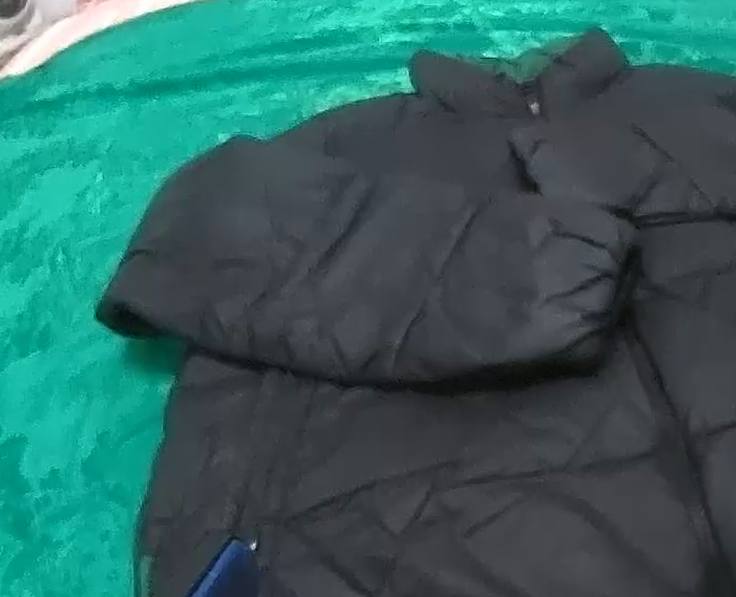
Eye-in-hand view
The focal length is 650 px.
* **pixel of the black puffer jacket:** (531, 398)
* **point (377, 487) observed depth:** 10.9 inches
* **depth reading for point (352, 174):** 17.6 inches
